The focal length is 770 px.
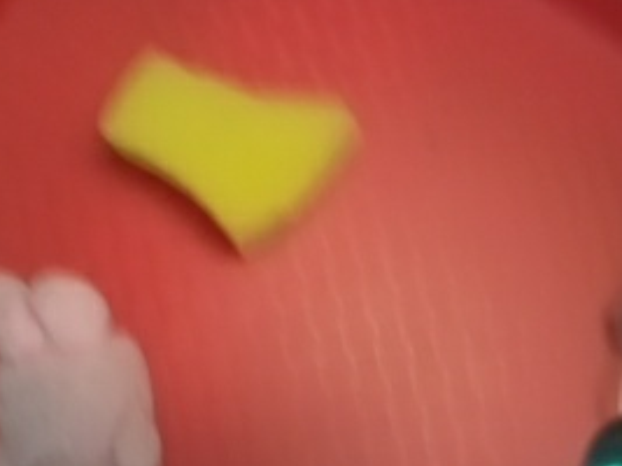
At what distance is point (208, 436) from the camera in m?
0.211

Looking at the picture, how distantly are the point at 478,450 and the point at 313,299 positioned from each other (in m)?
0.063

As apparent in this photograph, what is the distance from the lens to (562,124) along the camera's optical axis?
23.5 cm

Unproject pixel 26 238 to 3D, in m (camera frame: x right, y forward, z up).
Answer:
(-0.081, 0.218, -0.002)

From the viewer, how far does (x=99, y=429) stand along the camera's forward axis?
19.5 cm

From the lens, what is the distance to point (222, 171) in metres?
0.216

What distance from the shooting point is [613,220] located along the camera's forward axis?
23.0 cm

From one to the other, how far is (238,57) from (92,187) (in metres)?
0.058

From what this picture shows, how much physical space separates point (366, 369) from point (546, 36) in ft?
0.384

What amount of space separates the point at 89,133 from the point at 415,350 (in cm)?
11.4

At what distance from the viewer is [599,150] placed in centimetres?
23.4

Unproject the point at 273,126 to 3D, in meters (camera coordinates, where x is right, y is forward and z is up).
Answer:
(-0.011, 0.220, 0.030)

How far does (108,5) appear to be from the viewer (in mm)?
233

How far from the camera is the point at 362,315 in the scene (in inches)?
8.67

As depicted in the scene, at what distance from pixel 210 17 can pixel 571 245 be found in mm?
128

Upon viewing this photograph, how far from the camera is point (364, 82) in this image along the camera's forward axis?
233mm

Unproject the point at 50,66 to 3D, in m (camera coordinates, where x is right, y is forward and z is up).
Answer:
(-0.078, 0.228, 0.050)

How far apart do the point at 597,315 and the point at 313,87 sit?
4.23 inches
